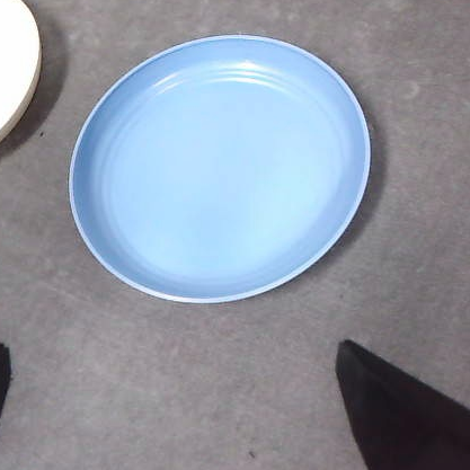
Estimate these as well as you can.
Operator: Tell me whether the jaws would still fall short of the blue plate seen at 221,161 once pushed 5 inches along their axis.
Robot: Yes
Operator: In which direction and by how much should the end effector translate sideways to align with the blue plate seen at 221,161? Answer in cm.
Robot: Right: 3.3 centimetres
